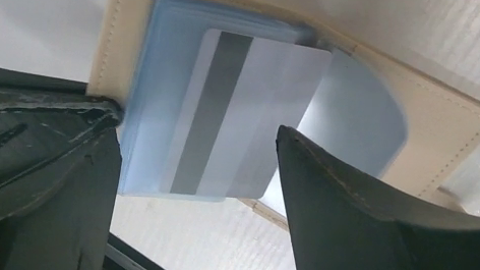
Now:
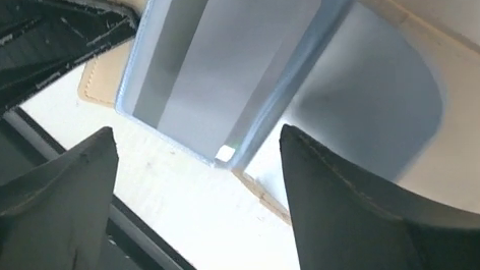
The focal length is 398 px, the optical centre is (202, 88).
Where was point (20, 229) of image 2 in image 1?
on the gripper
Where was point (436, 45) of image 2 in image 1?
[381, 68]
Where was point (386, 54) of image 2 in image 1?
[344, 80]
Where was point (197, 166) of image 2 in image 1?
[195, 197]
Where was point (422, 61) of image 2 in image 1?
[372, 82]
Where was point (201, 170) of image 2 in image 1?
[199, 201]
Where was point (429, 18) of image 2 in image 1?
[372, 49]
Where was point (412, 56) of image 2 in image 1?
[364, 79]
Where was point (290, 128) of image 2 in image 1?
on the gripper
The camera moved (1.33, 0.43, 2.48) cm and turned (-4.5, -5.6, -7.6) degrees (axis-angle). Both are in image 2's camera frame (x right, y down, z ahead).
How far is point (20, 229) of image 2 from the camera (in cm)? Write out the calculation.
In image 1: it moves with the camera, so can't triangulate
Depth ≈ 7.0 cm
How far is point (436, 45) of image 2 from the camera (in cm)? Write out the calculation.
In image 1: (381, 68)
Lens distortion: small
Corrected for the turn = (381, 68) rotated by (4.5, 5.6, 7.6) degrees = (434, 63)
Parallax in y = 63 - 45 = 18 px
Pixels from centre = 63 - 88 = -25 px
Depth = (focal length × move down - pixels from centre × move ahead) / parallax = (398 × 0.43 - (-25) × 2.48) / 18 = (171.14 - (-62)) / 18 = 233.14 / 18 = 13.0 cm
